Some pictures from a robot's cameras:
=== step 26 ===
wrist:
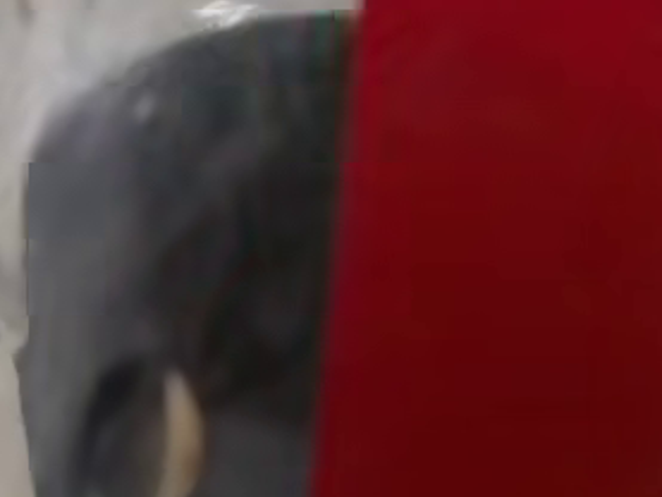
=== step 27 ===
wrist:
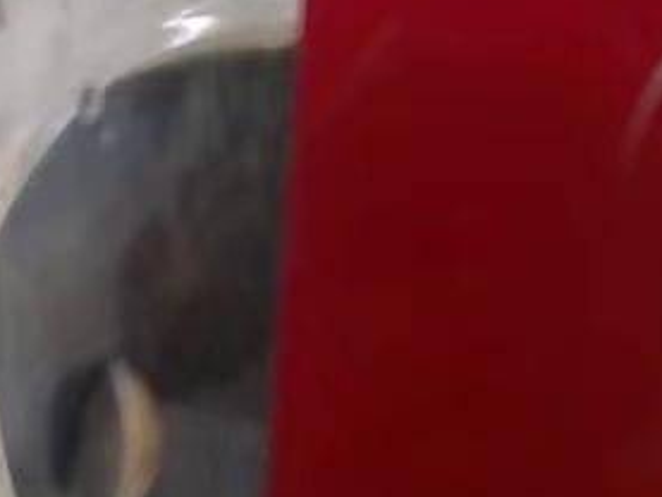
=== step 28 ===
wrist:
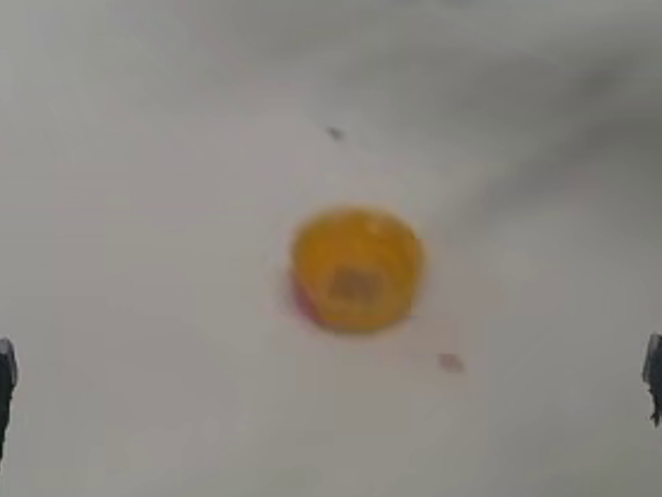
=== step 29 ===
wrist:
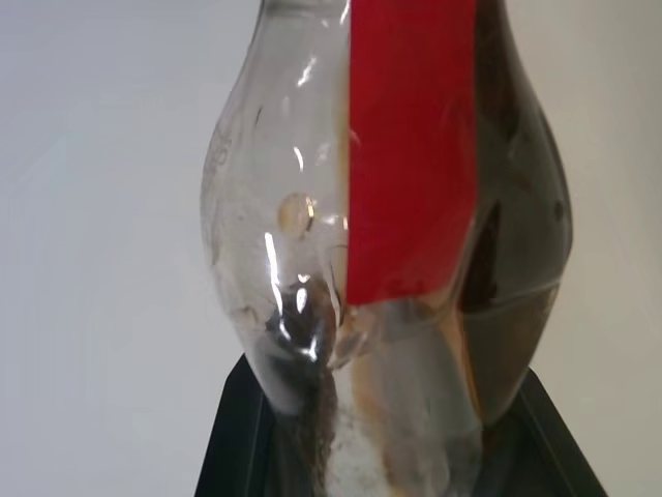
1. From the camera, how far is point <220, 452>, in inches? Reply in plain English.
Maybe 2.5 in.
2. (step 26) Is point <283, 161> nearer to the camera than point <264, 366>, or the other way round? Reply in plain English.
Looks like point <264, 366>.
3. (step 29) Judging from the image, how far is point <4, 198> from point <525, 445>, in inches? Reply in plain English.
Somewhere around 13.4 in.
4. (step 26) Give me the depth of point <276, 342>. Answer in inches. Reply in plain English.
Roughly 5.2 in from the viewpoint.
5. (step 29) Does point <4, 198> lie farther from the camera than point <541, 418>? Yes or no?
Yes
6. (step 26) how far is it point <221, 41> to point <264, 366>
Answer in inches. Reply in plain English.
It's about 2.7 in.
